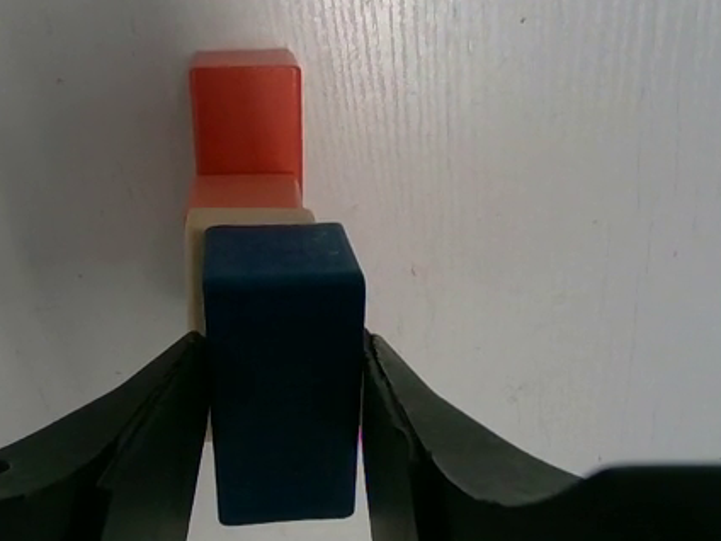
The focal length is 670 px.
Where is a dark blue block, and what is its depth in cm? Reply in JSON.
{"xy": [283, 286], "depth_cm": 12.5}
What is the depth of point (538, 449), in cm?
28.7
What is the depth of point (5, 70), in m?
0.196
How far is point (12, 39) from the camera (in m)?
0.193
